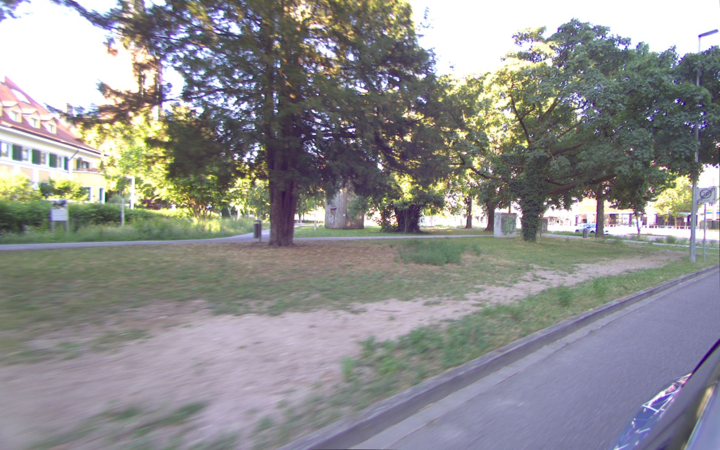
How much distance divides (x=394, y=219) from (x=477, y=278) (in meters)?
23.9

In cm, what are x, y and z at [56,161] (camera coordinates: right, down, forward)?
(-3119, -594, 3887)

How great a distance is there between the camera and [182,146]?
27.0 ft

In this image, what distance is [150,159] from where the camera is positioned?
12985 millimetres

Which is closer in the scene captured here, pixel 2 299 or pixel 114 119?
pixel 2 299

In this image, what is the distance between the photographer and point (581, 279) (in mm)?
8600

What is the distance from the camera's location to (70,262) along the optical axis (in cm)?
824

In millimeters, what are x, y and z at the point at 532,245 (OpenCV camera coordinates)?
(8188, 1084, 17173)

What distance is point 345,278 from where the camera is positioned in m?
7.65

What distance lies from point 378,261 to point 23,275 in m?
7.30

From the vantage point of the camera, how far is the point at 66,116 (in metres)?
10.4

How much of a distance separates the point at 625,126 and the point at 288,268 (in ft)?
45.8

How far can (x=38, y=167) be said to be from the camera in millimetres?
35594

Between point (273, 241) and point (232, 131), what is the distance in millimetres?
5231

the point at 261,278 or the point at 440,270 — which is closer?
the point at 261,278

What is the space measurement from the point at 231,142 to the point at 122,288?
14.6 ft

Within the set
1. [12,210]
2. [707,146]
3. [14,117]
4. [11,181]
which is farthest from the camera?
[14,117]

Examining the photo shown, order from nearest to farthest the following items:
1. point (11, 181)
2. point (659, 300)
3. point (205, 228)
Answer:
point (659, 300), point (205, 228), point (11, 181)

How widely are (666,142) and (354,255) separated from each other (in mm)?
12979

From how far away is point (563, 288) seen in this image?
24.8 feet

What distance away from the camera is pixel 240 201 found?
55.2m

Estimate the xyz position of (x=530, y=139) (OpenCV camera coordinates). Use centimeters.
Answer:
(913, -405, 1933)

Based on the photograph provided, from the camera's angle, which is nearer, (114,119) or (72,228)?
(114,119)
